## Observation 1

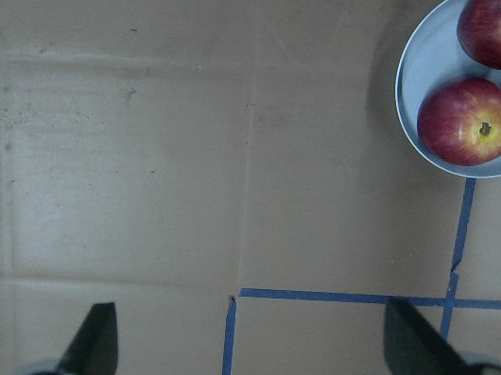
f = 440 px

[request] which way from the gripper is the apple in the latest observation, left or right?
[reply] Right
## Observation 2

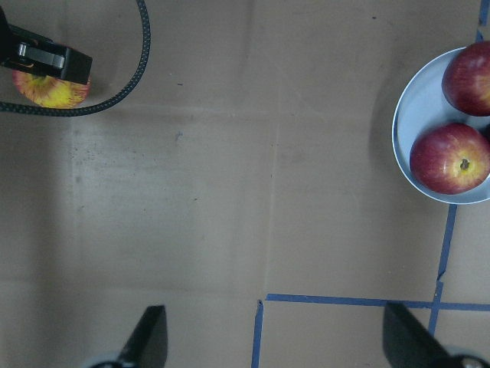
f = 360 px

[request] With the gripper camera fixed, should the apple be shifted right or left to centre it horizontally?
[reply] Left
